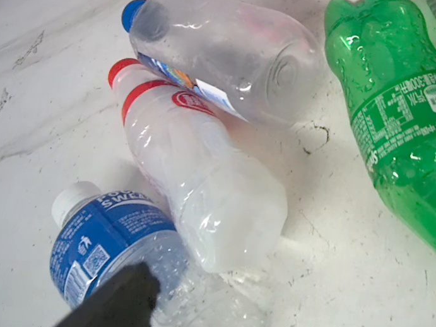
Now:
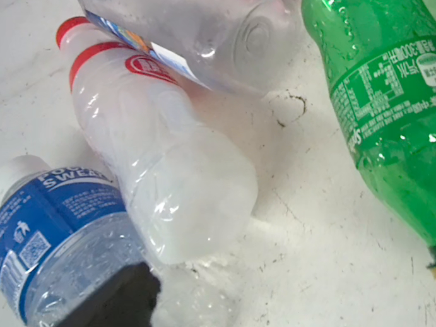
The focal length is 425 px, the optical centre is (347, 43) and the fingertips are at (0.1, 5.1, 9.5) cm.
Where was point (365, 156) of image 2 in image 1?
[381, 174]
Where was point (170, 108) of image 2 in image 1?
[211, 137]
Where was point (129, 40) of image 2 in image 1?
[175, 78]
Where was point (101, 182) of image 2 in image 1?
[149, 204]
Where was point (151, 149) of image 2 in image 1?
[197, 172]
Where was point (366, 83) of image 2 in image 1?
[381, 110]
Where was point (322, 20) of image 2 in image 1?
[343, 58]
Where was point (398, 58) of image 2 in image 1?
[408, 89]
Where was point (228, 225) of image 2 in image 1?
[261, 242]
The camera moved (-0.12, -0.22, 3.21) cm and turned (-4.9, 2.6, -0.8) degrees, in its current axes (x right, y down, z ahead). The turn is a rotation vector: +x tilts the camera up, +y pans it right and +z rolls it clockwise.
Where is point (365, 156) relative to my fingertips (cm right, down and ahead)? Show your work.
Same point in image 1: (381, 174)
Lens distortion: small, but non-square pixels can throw off triangulation
Estimated depth ~ 17.0 cm
Right of the camera ~ 0.7 cm
Down from the camera ~ 4.2 cm
From the fingertips = (right, down, depth) - fingertips = (0.7, 4.2, 17.0) - (0.1, 5.1, 9.5) = (0.6, -0.9, 7.5) cm
Between the fingers? no
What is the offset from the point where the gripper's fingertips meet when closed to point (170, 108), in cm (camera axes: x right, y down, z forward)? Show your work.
Same point in image 1: (211, 137)
Lens distortion: small
Corrected for the turn = (211, 137) rotated by (4.9, -2.6, 0.8) degrees = (191, 99)
Shift in x = 191 - 170 = 21 px
Pixels from centre = 191 - 347 = -156 px
Depth = (focal length * move right - pixels from centre * move ahead) / shift = (425 * (-0.12) - (-156) * 3.21) / 21 = (-51 - (-500.76)) / 21 = 449.76 / 21 = 21.4 cm
Right of the camera ~ -8.9 cm
Down from the camera ~ 3.1 cm
From the fingertips = (right, down, depth) - fingertips = (-8.9, 3.1, 21.4) - (0.1, 5.1, 9.5) = (-9.0, -2.0, 11.9) cm
Between the fingers? no
